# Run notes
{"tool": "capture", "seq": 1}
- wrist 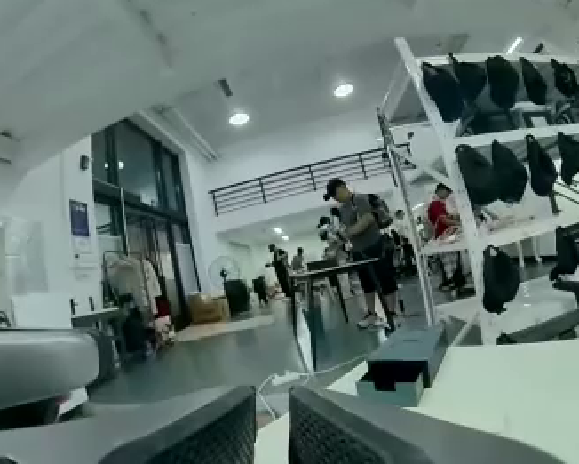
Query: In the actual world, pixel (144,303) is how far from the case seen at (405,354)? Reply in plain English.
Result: approx 3.69 m
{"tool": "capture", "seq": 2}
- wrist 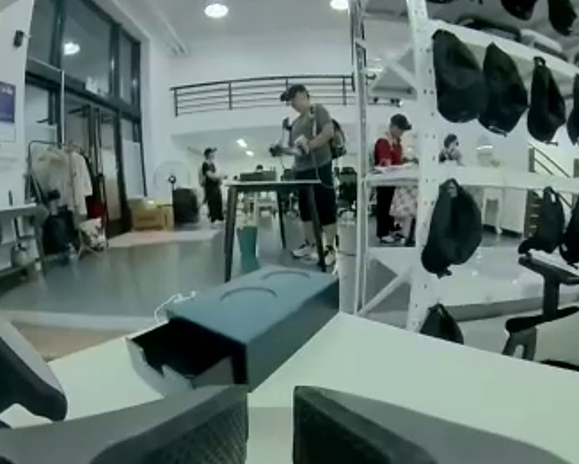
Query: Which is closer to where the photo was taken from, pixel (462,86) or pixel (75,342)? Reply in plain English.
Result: The nearer one is pixel (462,86).
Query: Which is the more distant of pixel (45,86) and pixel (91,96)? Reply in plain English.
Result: Pixel (91,96) is the farther one.
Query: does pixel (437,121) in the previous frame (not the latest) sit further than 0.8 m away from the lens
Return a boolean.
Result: true
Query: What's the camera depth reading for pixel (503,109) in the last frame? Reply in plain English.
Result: Its depth is about 0.63 m.
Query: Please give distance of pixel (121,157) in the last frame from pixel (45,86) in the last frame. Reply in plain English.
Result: Looks like 2.03 m.
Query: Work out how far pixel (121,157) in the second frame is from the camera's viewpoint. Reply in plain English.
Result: Looks like 4.69 m.
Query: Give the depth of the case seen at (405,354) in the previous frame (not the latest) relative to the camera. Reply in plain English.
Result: Maybe 0.57 m.
